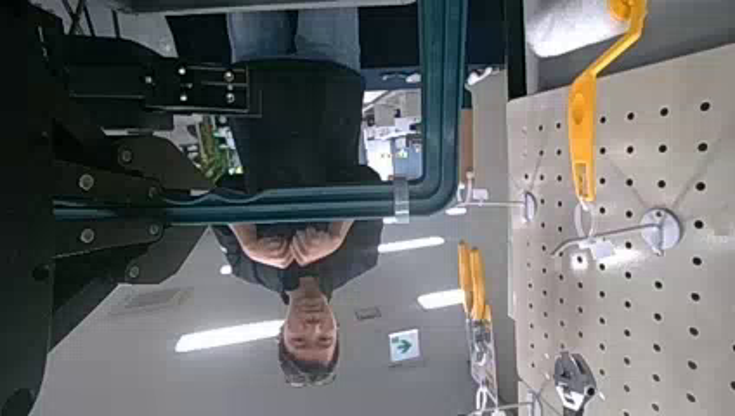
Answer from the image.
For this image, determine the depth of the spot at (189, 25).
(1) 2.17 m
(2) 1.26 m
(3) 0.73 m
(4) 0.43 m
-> (2)
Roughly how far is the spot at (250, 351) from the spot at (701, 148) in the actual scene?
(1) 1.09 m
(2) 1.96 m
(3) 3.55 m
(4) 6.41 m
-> (3)
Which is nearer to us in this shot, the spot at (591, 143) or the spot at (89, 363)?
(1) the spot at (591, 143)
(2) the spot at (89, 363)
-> (1)
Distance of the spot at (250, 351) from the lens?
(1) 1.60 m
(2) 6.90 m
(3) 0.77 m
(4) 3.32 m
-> (4)
